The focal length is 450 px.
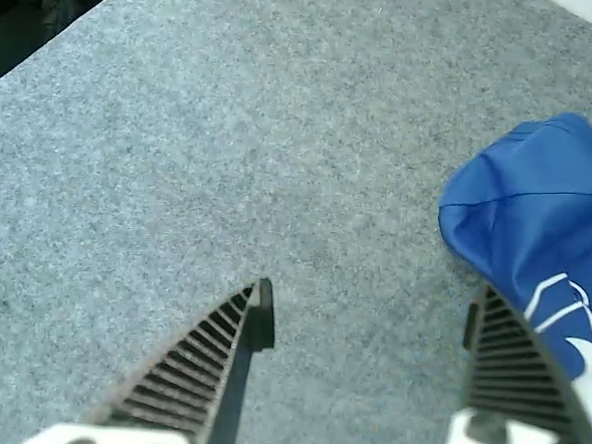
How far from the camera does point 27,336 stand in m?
0.329

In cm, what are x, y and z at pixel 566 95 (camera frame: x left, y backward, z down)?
(-23.7, -39.6, -11.0)

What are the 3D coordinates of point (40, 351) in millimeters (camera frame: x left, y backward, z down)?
(181, -326, 92)

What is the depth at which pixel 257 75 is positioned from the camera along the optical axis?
401 millimetres

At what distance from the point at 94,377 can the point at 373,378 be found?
196 mm

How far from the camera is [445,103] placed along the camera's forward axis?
393 millimetres

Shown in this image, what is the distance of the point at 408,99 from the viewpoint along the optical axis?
1.295 ft

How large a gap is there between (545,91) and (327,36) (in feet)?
0.652

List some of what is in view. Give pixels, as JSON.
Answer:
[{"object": "blue shirt", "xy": [542, 216]}]

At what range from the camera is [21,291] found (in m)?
0.339

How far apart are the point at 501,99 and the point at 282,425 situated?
319 mm

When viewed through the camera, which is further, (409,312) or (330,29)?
(330,29)

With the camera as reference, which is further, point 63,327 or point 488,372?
point 63,327

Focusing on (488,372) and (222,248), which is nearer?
(488,372)

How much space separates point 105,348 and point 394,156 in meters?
0.267

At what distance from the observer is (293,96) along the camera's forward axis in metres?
0.395

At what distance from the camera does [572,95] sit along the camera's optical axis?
39.6 centimetres

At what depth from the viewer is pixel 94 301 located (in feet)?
1.108
